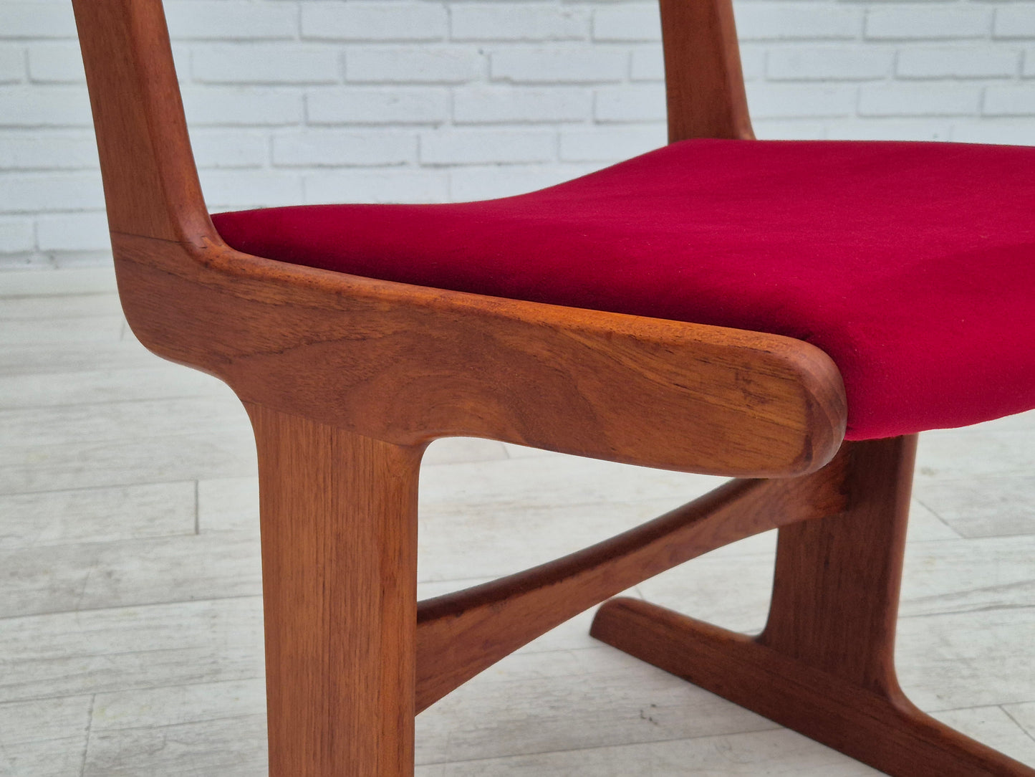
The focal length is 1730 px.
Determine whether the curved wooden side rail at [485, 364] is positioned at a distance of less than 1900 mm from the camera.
yes
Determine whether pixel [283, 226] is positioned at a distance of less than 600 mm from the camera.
no
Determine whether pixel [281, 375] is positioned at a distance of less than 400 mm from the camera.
no
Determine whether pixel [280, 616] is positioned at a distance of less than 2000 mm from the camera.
yes
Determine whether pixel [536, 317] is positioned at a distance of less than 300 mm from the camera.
no
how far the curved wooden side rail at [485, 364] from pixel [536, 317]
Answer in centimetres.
roughly 4.0 cm
